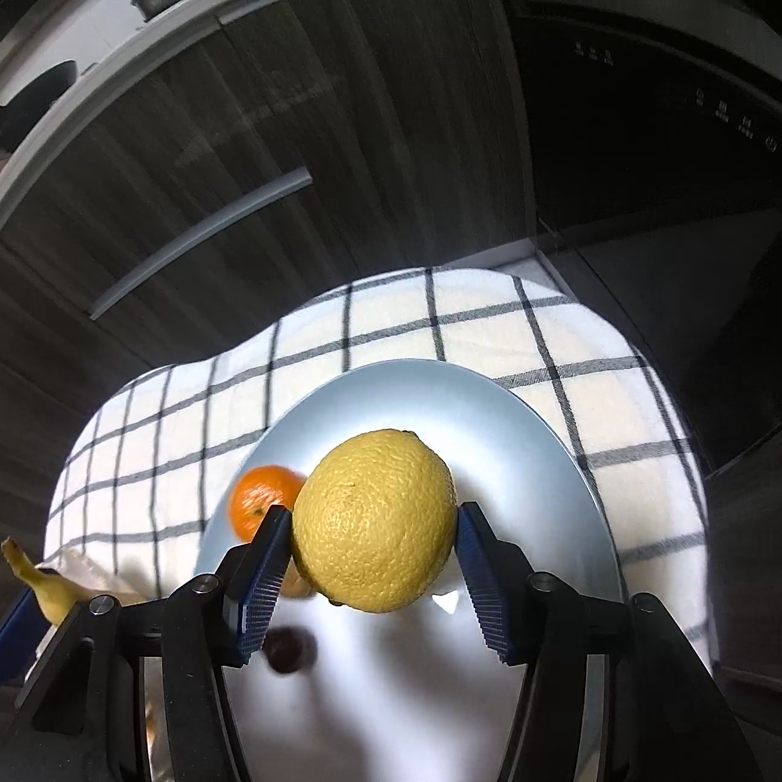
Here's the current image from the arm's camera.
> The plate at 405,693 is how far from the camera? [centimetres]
14.5 cm
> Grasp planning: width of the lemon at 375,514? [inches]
1.9 in
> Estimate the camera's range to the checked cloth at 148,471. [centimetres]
27.2 cm
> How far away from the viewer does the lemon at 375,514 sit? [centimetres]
9.8 cm
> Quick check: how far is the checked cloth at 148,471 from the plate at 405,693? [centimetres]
25.9 cm
